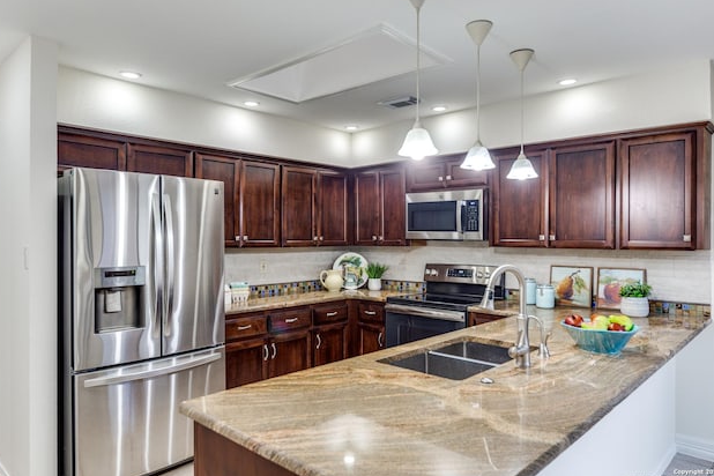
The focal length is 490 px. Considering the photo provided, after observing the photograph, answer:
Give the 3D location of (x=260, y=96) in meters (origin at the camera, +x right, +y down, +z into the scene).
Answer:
(-0.76, -1.11, 3.81)

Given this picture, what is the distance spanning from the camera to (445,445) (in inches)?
52.3

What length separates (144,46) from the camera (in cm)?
283

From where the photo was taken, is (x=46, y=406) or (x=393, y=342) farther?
(x=393, y=342)

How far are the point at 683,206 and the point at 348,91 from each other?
7.86 feet

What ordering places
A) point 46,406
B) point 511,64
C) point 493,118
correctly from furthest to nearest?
point 493,118 → point 511,64 → point 46,406

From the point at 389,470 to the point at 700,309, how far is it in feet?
10.0

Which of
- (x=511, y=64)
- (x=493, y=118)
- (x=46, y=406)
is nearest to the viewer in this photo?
(x=46, y=406)

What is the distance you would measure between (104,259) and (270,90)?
171cm

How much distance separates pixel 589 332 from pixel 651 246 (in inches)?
53.4

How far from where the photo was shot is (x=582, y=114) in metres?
3.62

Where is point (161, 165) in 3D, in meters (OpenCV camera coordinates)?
(-1.44, -0.53, 3.57)

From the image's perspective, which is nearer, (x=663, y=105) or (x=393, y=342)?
(x=663, y=105)

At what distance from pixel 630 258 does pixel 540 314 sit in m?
0.81

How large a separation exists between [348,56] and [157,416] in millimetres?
2580

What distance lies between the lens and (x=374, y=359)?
7.33 feet

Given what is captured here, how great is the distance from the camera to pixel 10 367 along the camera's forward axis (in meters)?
2.95

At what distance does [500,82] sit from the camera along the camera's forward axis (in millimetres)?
3528

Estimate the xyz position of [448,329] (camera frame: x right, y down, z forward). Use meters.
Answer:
(0.72, 0.72, 3.84)

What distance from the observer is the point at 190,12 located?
2.40 meters

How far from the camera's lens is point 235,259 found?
4291 mm

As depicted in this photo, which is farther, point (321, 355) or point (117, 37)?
point (321, 355)

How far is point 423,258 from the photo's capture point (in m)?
4.84
